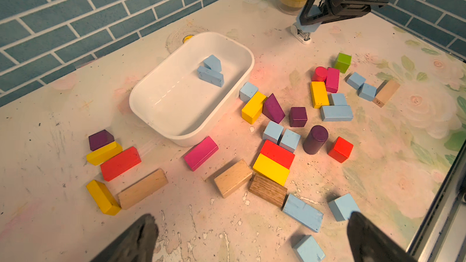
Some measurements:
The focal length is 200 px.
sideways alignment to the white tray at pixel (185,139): Left by 10.7 cm
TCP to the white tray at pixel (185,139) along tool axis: 20.2 cm
